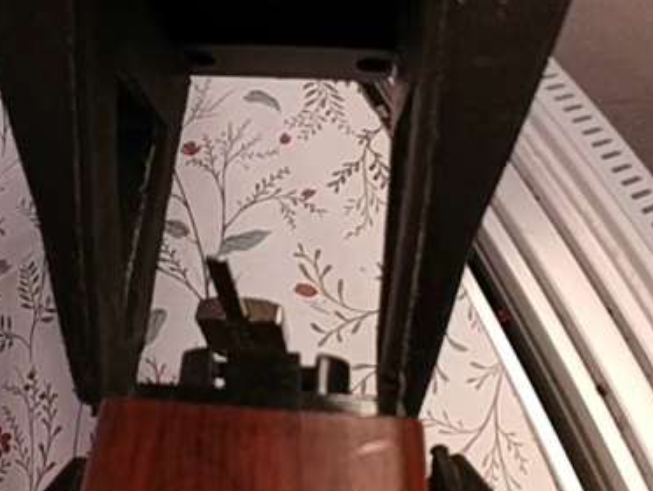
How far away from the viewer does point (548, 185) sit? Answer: Approx. 0.337 m
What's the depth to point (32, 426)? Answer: Approx. 0.249 m
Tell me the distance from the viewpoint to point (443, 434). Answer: Approx. 0.257 m
